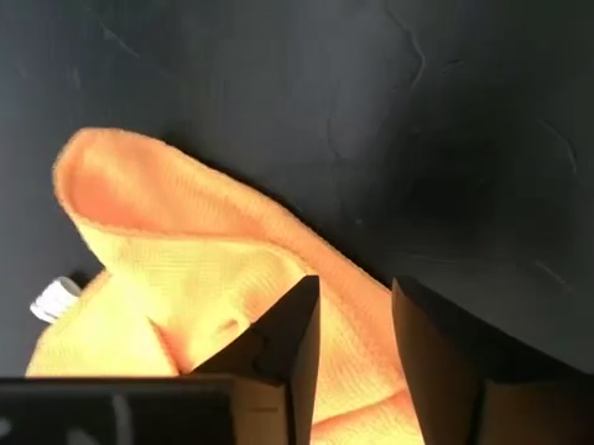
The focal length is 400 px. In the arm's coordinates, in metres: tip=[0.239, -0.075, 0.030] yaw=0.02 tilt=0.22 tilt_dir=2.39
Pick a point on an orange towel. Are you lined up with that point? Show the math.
Orange towel: pixel (203, 251)
Going straight down, the gripper lands at: (362, 274)
Error right in the image ≈ -0.048 m
Error up in the image ≈ 0.009 m
Image right, in the arm's axes = (cos(yaw), sin(yaw)) = (cos(0.02), sin(0.02)) = (1.000, 0.020)
Image up, in the arm's axes = (-sin(yaw), cos(yaw)) = (-0.020, 1.000)
Move = error right × image right + error up × image up = -0.048 × (1.000, 0.020) + 0.009 × (-0.020, 1.000) = (-0.048, 0.008) m
Target = tip + move = (0.239, -0.075) + (-0.048, 0.008) = (0.191, -0.067) m
Length of the move = √((-0.048)² + 0.008²) = 0.049 m
Lined up (within 0.02 m)? 0.049 ≥ 0.02, so no
